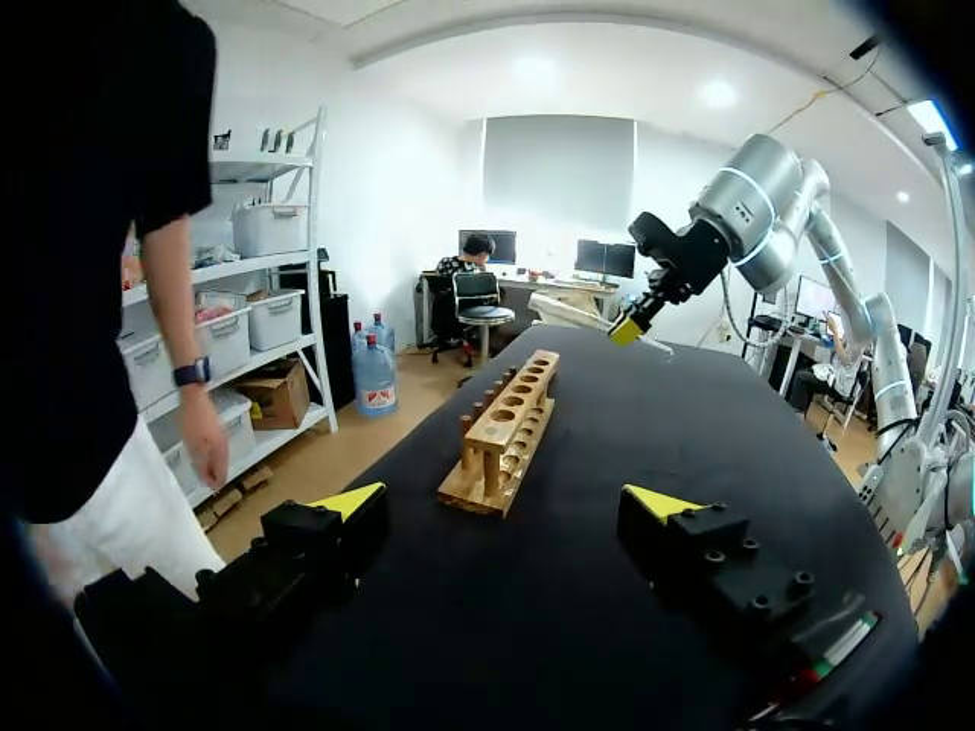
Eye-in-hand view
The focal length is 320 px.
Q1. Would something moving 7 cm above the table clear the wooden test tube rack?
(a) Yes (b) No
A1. b

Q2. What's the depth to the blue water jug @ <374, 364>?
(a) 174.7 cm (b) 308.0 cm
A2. a

